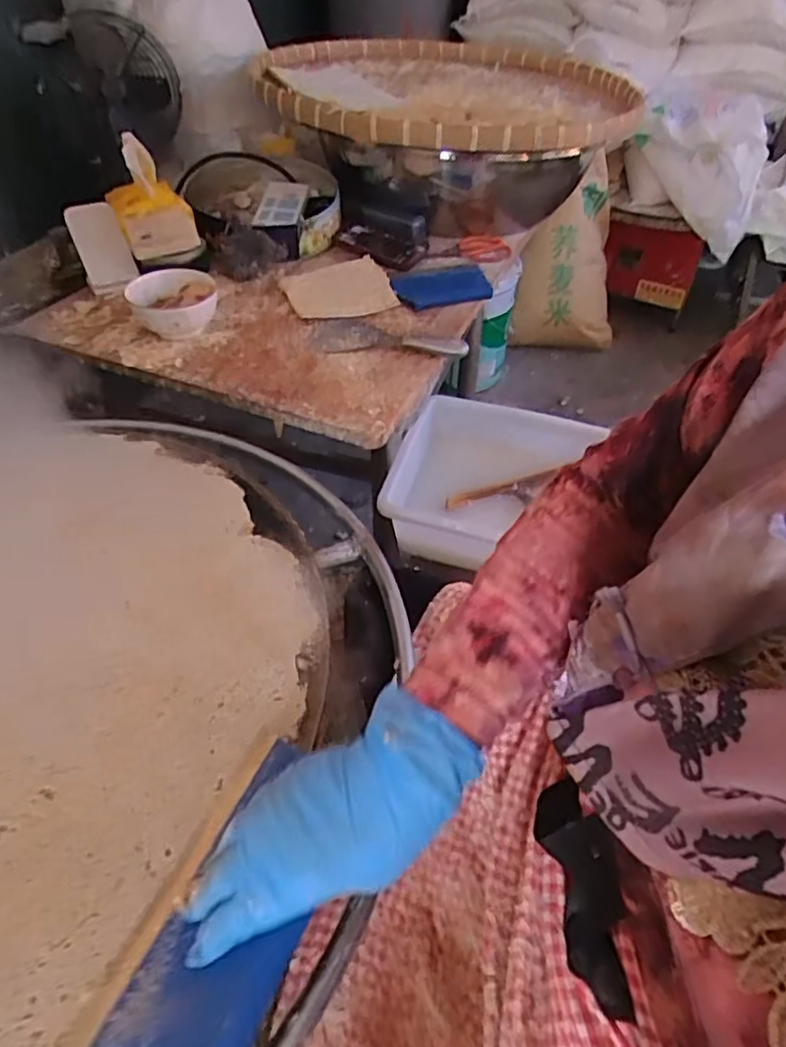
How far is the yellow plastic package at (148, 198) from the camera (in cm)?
99.4
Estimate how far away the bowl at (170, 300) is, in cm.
89.1
